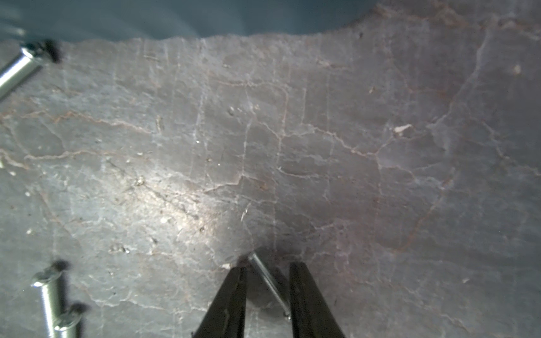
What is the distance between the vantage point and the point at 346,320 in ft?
0.351

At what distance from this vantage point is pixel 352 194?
0.095 m

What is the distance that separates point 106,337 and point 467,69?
0.667 ft

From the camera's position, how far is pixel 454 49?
3.30 inches

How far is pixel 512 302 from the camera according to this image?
10.4cm

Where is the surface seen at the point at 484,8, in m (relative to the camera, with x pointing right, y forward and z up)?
(0.083, 0.081, 0.058)

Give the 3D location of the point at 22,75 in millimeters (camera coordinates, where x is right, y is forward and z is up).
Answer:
(-104, 86, 36)

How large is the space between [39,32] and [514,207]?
20.9cm

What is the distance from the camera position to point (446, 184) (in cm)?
9.4

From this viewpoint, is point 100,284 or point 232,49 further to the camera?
point 100,284

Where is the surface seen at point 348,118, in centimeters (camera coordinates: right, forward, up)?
(3.3, 8.9, 2.0)

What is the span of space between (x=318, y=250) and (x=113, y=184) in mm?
98

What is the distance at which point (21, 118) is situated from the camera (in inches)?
3.57

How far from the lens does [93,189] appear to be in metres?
0.096

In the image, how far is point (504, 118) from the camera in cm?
8.9

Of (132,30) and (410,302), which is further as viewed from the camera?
(410,302)

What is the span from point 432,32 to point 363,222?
7.8cm

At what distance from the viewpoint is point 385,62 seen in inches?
3.35

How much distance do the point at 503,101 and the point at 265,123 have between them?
0.098m

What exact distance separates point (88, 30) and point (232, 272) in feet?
0.349

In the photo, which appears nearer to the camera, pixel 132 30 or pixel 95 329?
pixel 132 30
